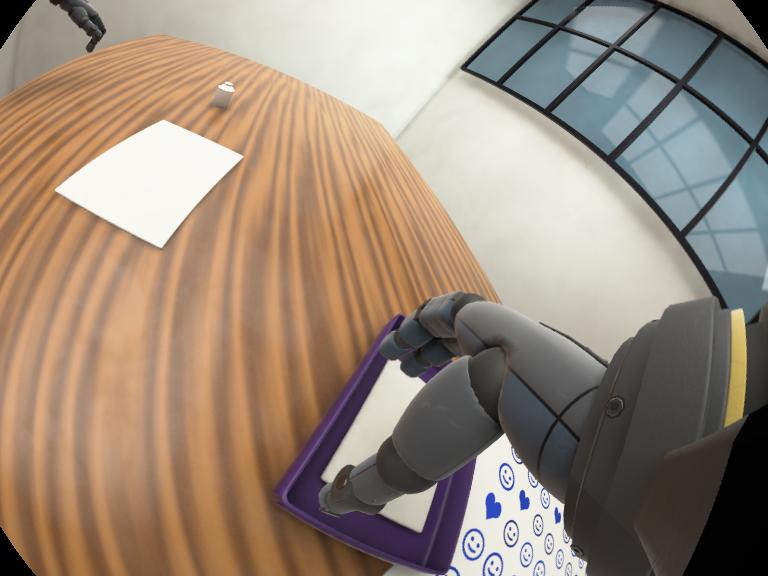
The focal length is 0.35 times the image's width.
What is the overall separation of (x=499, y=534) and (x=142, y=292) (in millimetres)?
427

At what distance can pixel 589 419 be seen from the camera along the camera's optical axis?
0.116 feet

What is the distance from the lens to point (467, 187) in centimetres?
135.6

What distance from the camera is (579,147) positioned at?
34.75 inches

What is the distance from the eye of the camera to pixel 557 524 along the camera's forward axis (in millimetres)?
256

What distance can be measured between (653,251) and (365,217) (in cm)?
103.2

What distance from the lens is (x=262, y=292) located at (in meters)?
0.233

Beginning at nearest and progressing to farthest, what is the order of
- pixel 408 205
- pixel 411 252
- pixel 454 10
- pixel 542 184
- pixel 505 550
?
pixel 505 550
pixel 411 252
pixel 408 205
pixel 542 184
pixel 454 10

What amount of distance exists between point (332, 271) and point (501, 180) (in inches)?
47.68

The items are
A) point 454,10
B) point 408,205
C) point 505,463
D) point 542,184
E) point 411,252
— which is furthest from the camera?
point 454,10

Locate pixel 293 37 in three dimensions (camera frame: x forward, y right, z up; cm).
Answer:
(107.9, -54.4, 150.6)

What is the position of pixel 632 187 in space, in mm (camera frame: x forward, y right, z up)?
(667, 929, 376)

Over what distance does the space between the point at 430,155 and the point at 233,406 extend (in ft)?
5.822

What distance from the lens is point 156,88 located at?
0.938 ft

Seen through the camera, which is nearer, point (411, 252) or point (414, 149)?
point (411, 252)

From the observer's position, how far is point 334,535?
0.387 ft

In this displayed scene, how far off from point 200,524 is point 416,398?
0.163 m

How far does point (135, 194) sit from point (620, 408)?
345mm

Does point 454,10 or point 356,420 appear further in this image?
point 454,10

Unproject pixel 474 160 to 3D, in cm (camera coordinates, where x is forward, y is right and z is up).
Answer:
(133.7, 50.0, 70.5)

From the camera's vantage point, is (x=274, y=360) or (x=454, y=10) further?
(x=454, y=10)

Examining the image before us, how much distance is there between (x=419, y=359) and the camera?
0.552 feet

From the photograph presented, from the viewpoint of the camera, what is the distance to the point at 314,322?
252 millimetres
